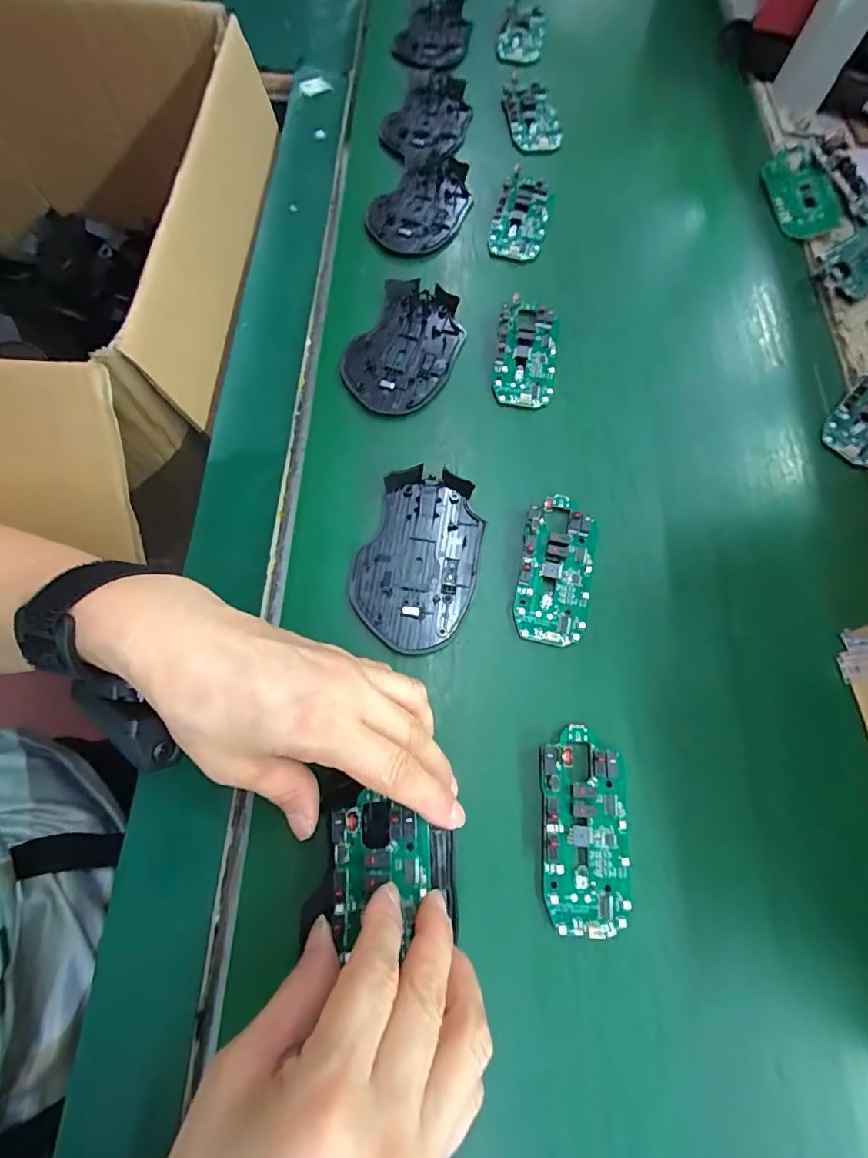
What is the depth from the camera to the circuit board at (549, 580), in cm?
30.3
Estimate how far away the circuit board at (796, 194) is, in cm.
42.3
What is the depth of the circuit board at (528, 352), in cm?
35.7
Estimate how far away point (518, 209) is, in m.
0.404
